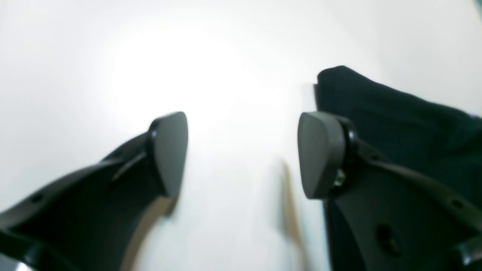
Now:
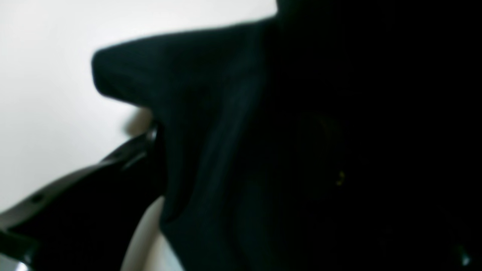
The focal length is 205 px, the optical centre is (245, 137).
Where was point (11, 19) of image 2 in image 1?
[72, 75]
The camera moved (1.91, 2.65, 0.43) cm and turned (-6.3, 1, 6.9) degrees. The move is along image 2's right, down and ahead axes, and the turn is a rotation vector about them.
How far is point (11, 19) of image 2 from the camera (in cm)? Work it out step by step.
In image 1: (72, 75)
Lens distortion: too large to triangulate
Depth by eye ≈ 10.1 cm
